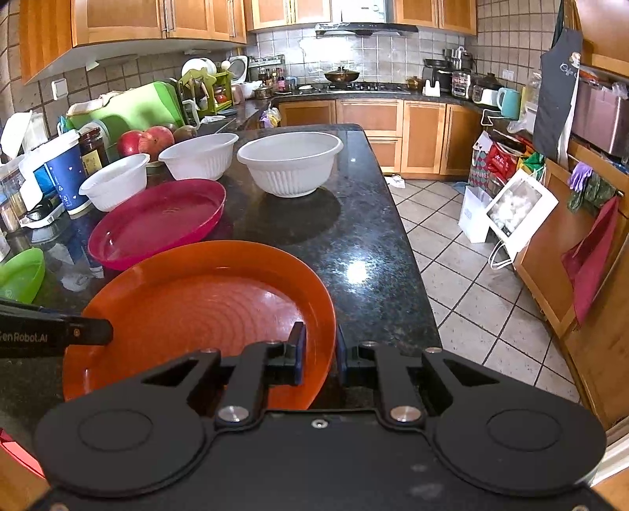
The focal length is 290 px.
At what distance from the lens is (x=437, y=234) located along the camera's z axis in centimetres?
200.3

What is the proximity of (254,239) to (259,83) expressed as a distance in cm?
256.2

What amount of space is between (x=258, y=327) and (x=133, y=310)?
0.321 feet

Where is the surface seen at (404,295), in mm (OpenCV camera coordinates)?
(61, 26, 212)

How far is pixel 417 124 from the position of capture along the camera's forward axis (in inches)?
92.54

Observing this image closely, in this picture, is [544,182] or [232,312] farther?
[544,182]

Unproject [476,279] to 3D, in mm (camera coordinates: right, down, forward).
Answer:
(939, 119, 1615)

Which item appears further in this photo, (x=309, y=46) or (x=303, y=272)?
(x=309, y=46)

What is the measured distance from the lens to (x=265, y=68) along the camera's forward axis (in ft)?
7.882

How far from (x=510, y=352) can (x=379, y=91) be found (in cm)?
222.1

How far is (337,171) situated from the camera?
0.406m

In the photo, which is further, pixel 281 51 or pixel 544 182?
pixel 281 51

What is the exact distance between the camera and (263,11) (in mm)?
1905

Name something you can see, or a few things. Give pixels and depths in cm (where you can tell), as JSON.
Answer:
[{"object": "green plate", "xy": [20, 275]}, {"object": "magenta plate", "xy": [157, 220], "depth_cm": 32.7}, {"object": "orange plate", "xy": [205, 299], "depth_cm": 18.6}, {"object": "tiled floor", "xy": [472, 275], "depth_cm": 164.1}]

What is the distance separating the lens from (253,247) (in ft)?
0.650

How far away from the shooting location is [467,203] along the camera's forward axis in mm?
1916

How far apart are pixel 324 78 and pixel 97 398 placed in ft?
10.512

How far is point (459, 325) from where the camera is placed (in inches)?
53.41
